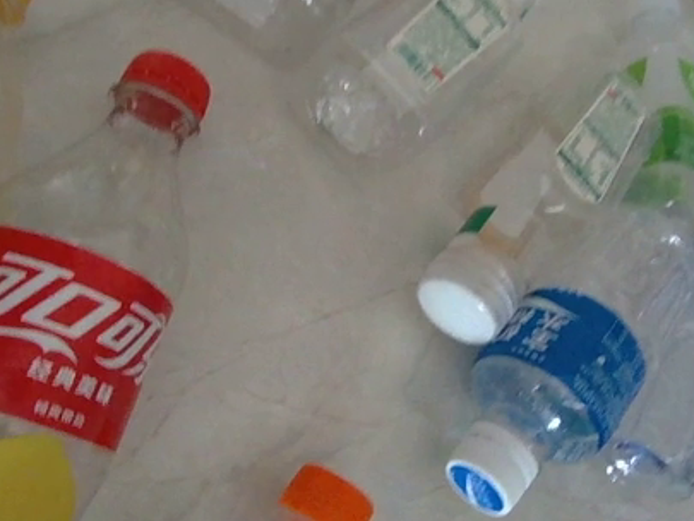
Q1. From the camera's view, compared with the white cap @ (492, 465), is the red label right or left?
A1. Left.

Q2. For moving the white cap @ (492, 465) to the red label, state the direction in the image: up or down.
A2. Up.

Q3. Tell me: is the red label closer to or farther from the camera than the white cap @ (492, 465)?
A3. Closer.

